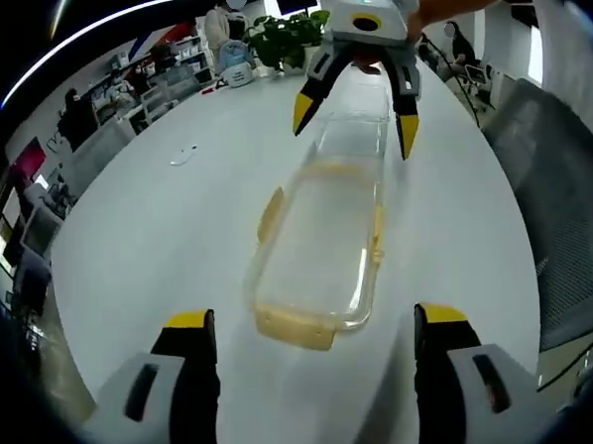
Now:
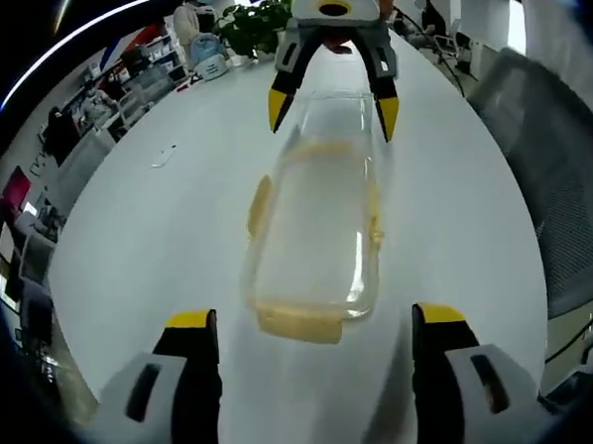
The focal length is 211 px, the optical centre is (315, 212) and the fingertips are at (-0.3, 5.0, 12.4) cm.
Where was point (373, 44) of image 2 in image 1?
[399, 63]
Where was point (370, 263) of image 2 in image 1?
[368, 279]
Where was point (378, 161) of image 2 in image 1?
[388, 184]
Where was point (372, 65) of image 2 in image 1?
[397, 84]
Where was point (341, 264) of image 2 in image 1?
[343, 277]
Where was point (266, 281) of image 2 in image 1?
[269, 287]
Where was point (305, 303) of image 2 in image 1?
[304, 311]
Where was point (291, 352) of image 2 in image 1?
[288, 358]
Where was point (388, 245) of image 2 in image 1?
[391, 262]
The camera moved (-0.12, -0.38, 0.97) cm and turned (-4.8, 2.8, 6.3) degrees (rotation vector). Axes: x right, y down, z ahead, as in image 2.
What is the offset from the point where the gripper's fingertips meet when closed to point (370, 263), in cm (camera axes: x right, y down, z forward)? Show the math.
In image 1: (368, 279)
Lens distortion: small
Without the rotation = (368, 279) rotated by (4.8, -2.8, -6.3) degrees = (362, 254)
Shift in y = 254 - 263 = -9 px, too small to triangulate
Depth by eye ~ 16.4 cm
Right of the camera ~ 4.5 cm
Down from the camera ~ 4.1 cm
From the fingertips = (right, down, depth) - fingertips = (4.5, 4.1, 16.4) - (-0.3, 5.0, 12.4) = (4.8, -0.9, 4.0) cm
Would the fingertips close on that exact spot? no
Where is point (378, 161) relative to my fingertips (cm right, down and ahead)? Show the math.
In image 1: (388, 184)
Lens distortion: small
Without the rotation = (388, 184) rotated by (4.8, -2.8, -6.3) degrees = (373, 159)
Shift in x = 373 - 378 = -5 px, too small to triangulate
Depth by eye ~ 23.0 cm
Right of the camera ~ 7.3 cm
Down from the camera ~ -6.0 cm
From the fingertips = (right, down, depth) - fingertips = (7.3, -6.0, 23.0) - (-0.3, 5.0, 12.4) = (7.6, -11.0, 10.6) cm
Would the fingertips close on that exact spot? no
